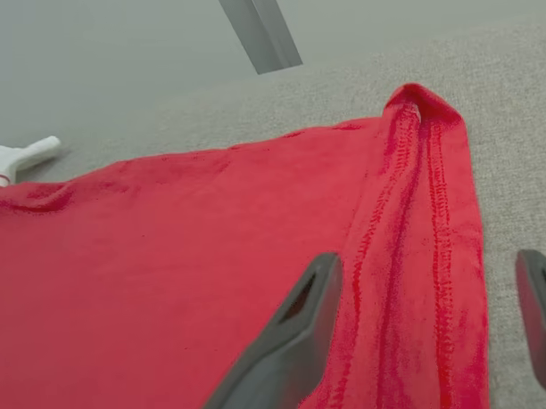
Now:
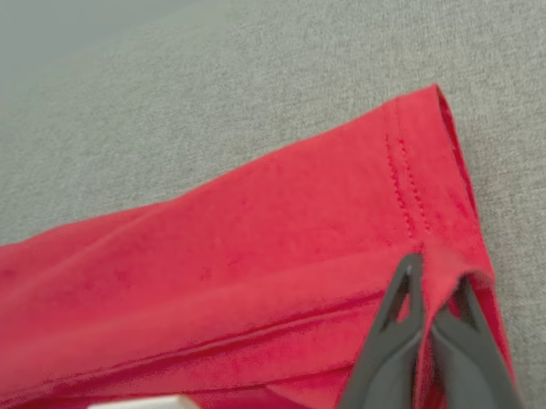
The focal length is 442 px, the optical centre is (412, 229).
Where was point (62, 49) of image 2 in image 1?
[95, 115]
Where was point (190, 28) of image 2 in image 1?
[247, 92]
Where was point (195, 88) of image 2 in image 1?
[253, 133]
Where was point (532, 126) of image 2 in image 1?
out of view
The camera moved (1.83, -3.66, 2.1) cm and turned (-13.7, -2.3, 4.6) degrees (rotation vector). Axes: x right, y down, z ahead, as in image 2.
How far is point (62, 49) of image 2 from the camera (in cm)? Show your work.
Match in image 1: (95, 115)
Lens distortion: too large to triangulate
Estimated depth ≈ 64.2 cm
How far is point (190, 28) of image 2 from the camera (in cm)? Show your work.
Match in image 1: (247, 92)
Lens distortion: small
With the camera's turn undone = (247, 92) rotated by (13.7, 2.3, -4.6) degrees = (235, -17)
Parallax in x = 235 - 190 = 45 px
Pixels from centre = 235 - 412 = -177 px
Depth = (focal length × move right - pixels from centre × move ahead) / parallax = (442 × 1.83 - (-177) × 2.1) / 45 = (808.86 - (-371.7)) / 45 = 1180.56 / 45 = 26.2 cm
